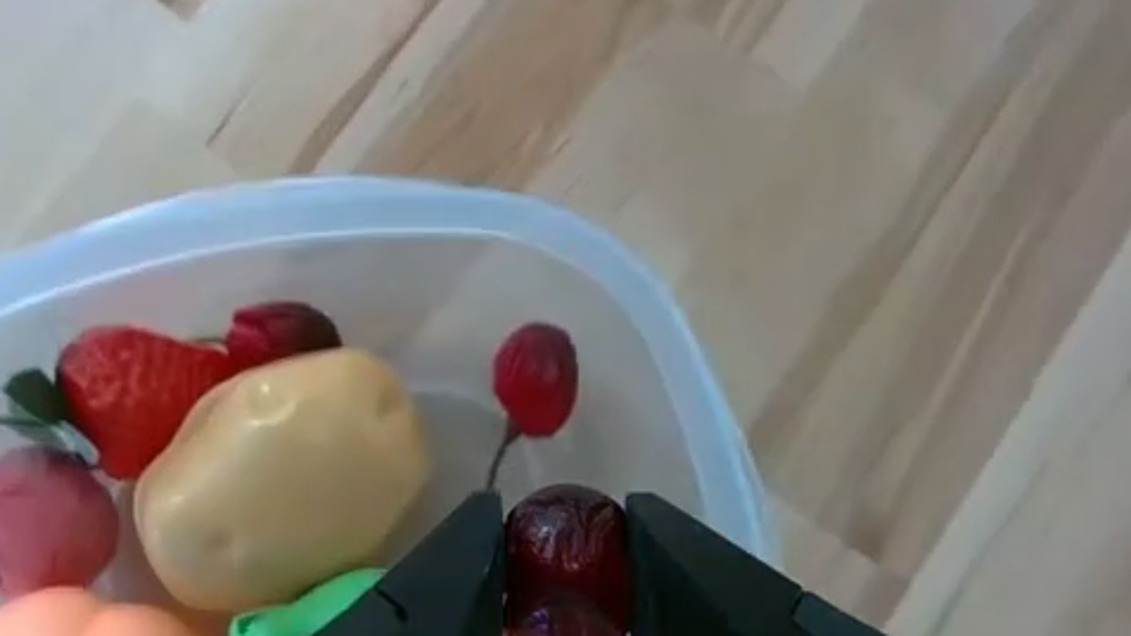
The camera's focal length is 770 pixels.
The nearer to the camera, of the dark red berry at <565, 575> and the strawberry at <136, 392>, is the dark red berry.
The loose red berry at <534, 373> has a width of 1.7 centimetres.
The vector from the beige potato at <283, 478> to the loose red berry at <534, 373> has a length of 5.4 centimetres.
